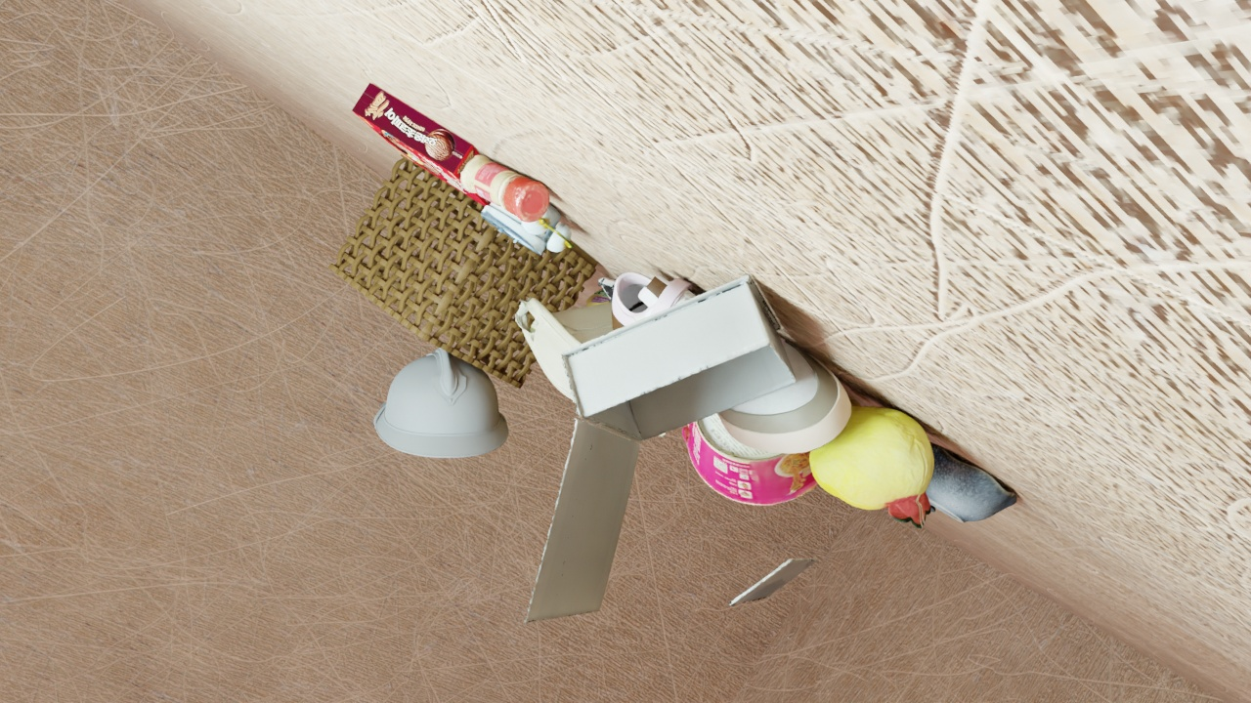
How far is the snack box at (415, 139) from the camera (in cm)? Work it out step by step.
Edges: (357, 100), (465, 166)
True size ≈ 14.2 cm
Size in the image = √((465 − 357)² + (166 − 100)²) = 127 px
Focal length ≈ 900 px
Depth = focal length × true size ÷ size in the image = 900 × 14.2 ÷ 127 = 100.6 cm
